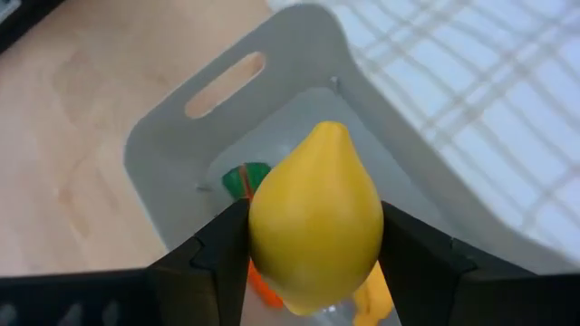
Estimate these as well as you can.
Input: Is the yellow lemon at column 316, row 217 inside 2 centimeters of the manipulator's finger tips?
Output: no
